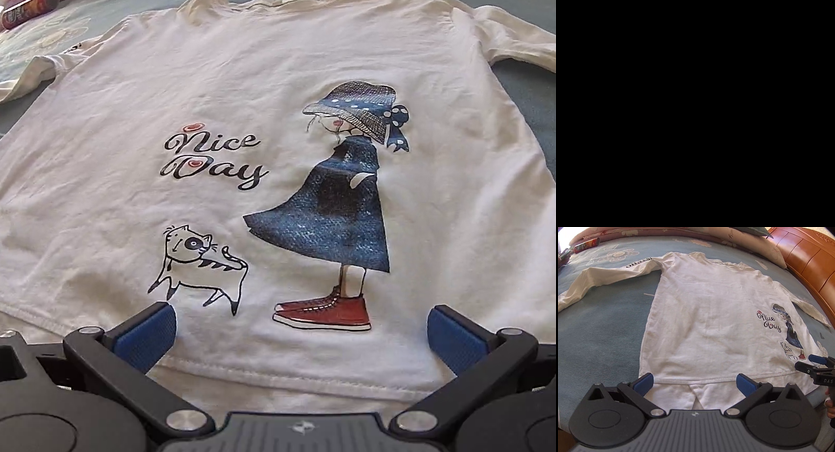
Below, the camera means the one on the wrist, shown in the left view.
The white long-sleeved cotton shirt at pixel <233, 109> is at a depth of 10.8 inches.
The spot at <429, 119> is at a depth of 9.1 inches.
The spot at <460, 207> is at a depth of 7.2 inches.
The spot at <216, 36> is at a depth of 15.5 inches.
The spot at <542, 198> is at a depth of 6.9 inches.
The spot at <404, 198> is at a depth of 7.6 inches.
